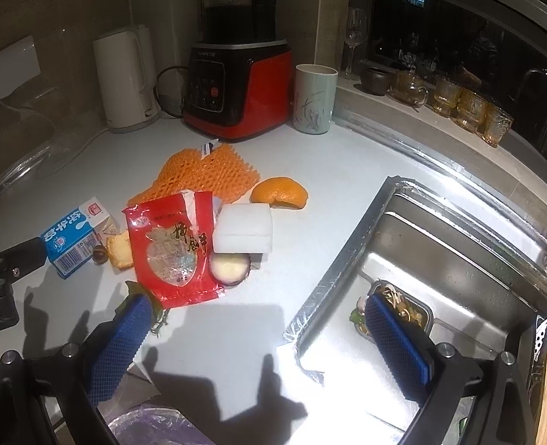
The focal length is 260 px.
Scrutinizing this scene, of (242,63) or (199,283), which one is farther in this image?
(242,63)

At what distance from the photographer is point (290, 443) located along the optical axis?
0.17 metres

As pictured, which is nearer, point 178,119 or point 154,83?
point 154,83

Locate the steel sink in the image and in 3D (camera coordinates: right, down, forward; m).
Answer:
(446, 258), at (0.359, 0.072, 0.441)

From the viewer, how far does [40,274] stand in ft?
0.82

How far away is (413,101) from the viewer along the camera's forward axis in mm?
471

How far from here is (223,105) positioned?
1.418 feet

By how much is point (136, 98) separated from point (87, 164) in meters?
0.19

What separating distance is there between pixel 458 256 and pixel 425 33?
538mm

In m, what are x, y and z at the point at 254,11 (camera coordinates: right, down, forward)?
(-0.027, -0.373, 0.339)

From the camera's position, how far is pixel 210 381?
0.20 metres

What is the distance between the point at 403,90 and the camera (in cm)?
47.4

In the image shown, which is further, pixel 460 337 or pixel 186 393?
pixel 460 337

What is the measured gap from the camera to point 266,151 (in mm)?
466

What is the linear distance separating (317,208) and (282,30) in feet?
1.47

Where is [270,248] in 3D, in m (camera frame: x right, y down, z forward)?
(-0.003, 0.025, 0.256)

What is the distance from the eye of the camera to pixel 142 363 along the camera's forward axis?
0.20 meters

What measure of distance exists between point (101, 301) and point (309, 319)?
0.24 m
